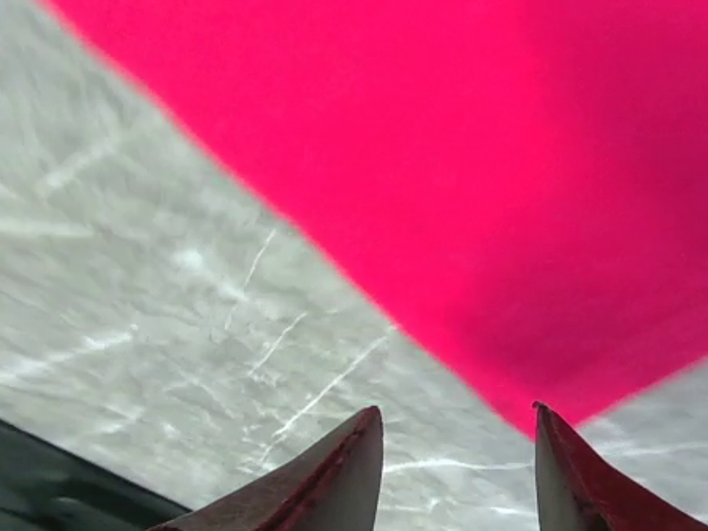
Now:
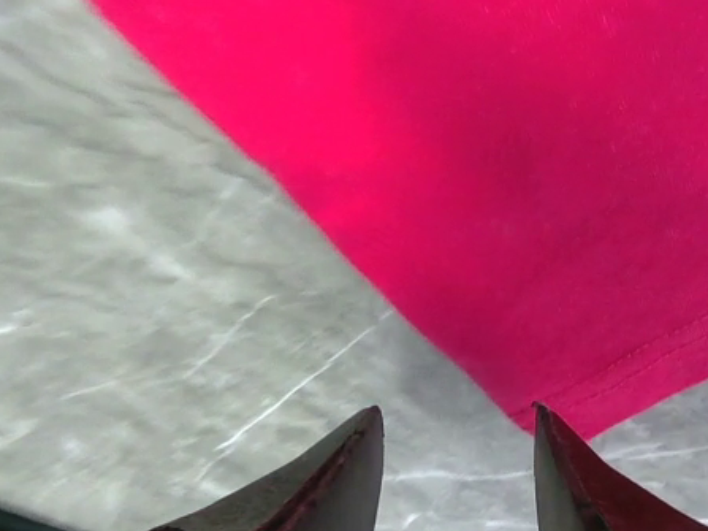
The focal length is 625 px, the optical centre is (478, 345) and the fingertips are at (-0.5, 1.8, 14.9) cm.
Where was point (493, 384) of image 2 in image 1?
[486, 385]
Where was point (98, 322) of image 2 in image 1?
[185, 333]
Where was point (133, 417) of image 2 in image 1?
[212, 407]
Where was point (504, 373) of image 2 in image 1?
[495, 373]
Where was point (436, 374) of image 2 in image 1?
[437, 377]
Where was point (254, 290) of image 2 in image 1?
[292, 309]
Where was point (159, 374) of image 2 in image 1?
[228, 373]
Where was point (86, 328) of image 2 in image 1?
[177, 338]
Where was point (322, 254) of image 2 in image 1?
[340, 281]
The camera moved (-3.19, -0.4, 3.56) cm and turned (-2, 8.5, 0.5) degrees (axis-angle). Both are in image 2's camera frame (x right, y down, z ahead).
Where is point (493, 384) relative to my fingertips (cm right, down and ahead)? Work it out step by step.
Same point in image 1: (486, 385)
Lens distortion: small
Corrected for the turn = (486, 385) rotated by (2, -8.5, -0.5) degrees = (393, 364)
Shift in x = 393 − 493 = -100 px
Pixels from centre = 393 − 478 = -85 px
Depth = (focal length × move right − pixels from centre × move ahead) ÷ shift = (625 × (-3.19) − (-85) × 3.56) ÷ (-100) = (-1993.75 − (-302.6)) ÷ (-100) = -1691.15 ÷ (-100) = 16.9 cm
Right of the camera = (x − centre x) × depth ÷ focal length = (493 − 478) × 16.9 ÷ 625 = 0.4 cm
Down from the camera = (y − centre y) × depth ÷ focal length = (384 − 345) × 16.9 ÷ 625 = 1.1 cm
From the fingertips = (right, down, depth) − fingertips = (0.4, 1.1, 16.9) − (-0.5, 1.8, 14.9) = (0.9, -0.7, 2.0) cm
Between the fingers? no
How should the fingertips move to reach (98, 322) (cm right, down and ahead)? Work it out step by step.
Same point in image 1: (185, 333)
Lens distortion: small
Corrected for the turn = (185, 333) rotated by (2, -8.5, -0.5) degrees = (62, 312)
Shift in x = 62 − 98 = -36 px
Pixels from centre = 62 − 478 = -416 px
Depth = (focal length × move right − pixels from centre × move ahead) ÷ shift = (625 × (-3.19) − (-416) × 3.56) ÷ (-36) = (-1993.75 − (-1480.96)) ÷ (-36) = -512.79 ÷ (-36) = 14.2 cm
Right of the camera = (x − centre x) × depth ÷ focal length = (98 − 478) × 14.2 ÷ 625 = -8.6 cm
Down from the camera = (y − centre y) × depth ÷ focal length = (322 − 345) × 14.2 ÷ 625 = -0.5 cm
From the fingertips = (right, down, depth) − fingertips = (-8.6, -0.5, 14.2) − (-0.5, 1.8, 14.9) = (-8.1, -2.3, -0.7) cm
Between the fingers? no
